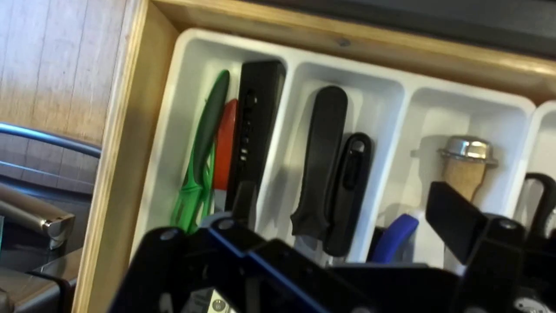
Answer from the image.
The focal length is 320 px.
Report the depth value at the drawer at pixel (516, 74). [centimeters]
21.3 centimeters
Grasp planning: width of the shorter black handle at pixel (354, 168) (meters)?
0.025 meters
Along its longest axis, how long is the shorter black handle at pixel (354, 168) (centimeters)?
11.0 centimeters
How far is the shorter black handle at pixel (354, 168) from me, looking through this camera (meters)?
0.278 meters
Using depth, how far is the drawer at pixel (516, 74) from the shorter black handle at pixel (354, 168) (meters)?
0.131 meters
